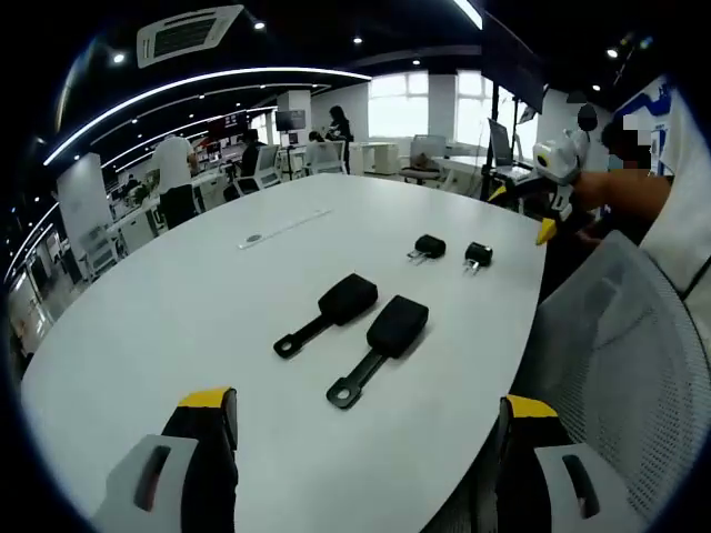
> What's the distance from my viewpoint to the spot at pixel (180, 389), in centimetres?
approx. 21 cm
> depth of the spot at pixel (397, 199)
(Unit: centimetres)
approx. 71 cm
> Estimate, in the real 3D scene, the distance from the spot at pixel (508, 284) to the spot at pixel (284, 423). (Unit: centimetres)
approx. 40 cm
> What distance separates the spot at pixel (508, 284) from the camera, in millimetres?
approx. 363 mm
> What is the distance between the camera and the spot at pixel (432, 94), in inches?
approx. 136 in
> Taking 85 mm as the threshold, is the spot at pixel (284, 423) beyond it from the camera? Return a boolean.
true
